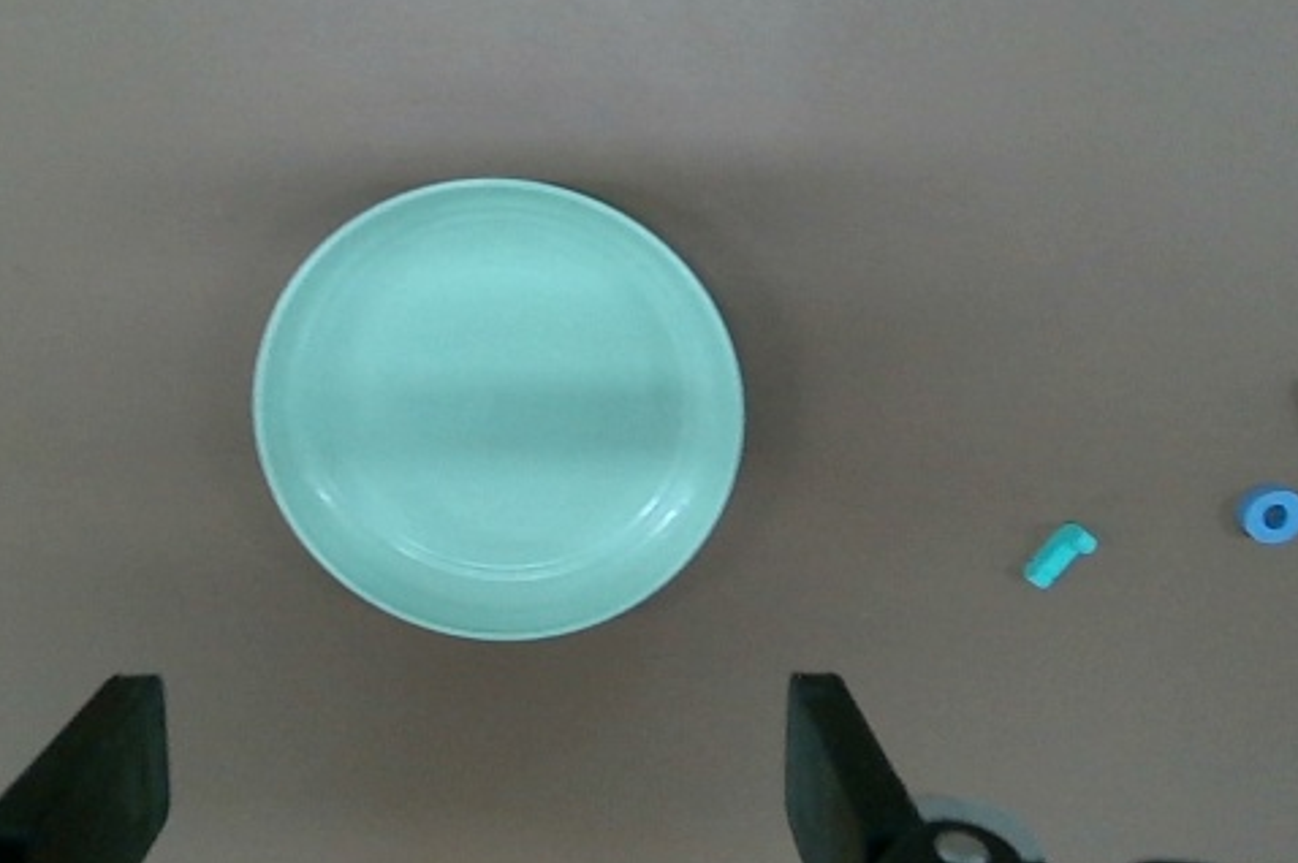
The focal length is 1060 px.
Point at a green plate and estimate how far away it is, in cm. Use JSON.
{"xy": [498, 384], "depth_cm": 44.4}
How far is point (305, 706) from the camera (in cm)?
49.0
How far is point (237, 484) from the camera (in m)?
0.46
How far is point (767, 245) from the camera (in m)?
0.43
